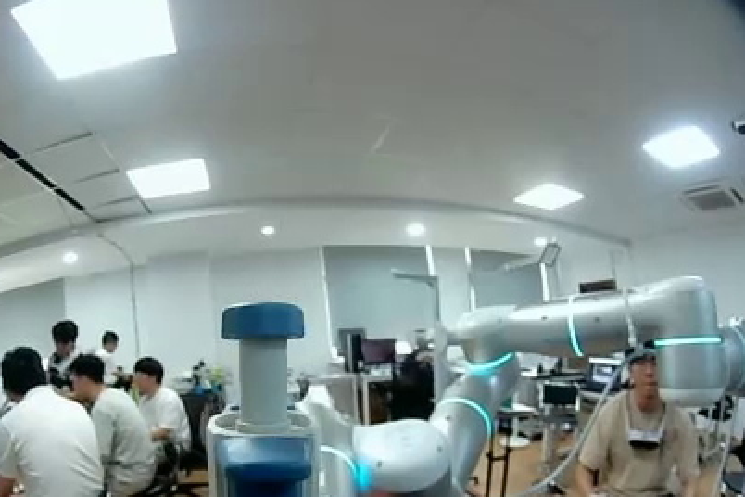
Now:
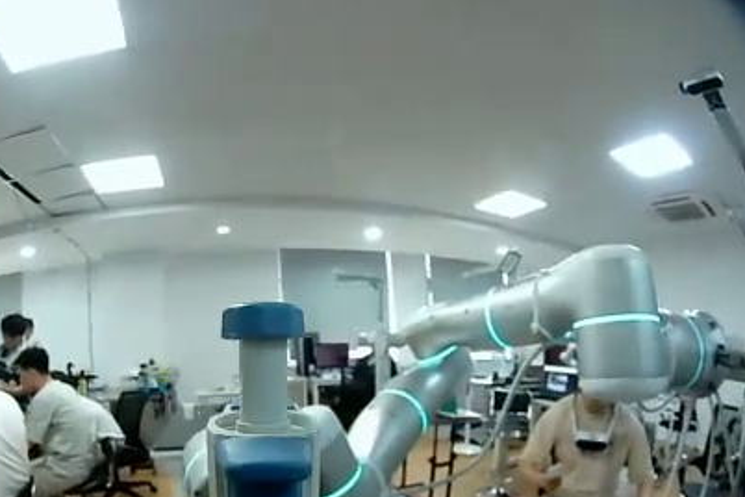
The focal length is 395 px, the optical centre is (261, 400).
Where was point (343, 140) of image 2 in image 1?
[389, 139]
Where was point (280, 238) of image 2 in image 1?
[324, 236]
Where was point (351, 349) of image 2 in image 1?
[398, 345]
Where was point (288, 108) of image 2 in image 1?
[336, 110]
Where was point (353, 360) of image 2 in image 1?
[400, 356]
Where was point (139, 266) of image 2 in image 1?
[184, 268]
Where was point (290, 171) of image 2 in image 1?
[335, 171]
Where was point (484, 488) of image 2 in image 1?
[536, 481]
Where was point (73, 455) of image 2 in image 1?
[135, 461]
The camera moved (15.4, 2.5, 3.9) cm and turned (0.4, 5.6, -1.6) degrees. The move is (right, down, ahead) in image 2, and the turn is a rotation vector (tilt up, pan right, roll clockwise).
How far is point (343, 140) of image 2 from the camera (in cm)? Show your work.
Same point in image 1: (389, 139)
Lens distortion: too large to triangulate
Estimated depth ~ 231.8 cm
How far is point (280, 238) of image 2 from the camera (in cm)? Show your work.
Same point in image 1: (324, 236)
Lens distortion: too large to triangulate
Estimated depth ~ 470.2 cm
